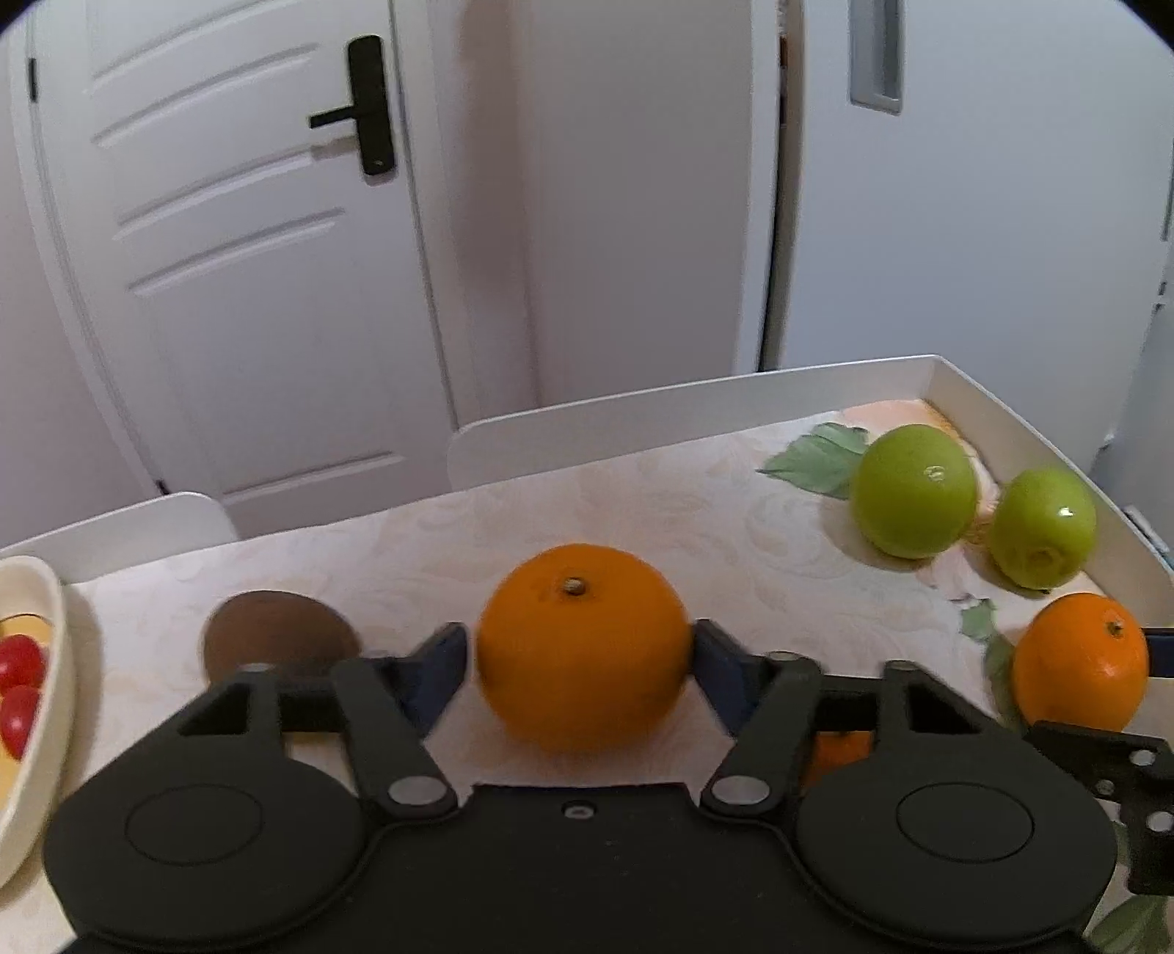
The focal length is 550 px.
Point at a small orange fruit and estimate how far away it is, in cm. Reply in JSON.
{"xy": [585, 643], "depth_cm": 12.3}
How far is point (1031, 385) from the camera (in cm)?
42.9
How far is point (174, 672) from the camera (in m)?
0.17
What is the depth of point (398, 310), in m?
0.99
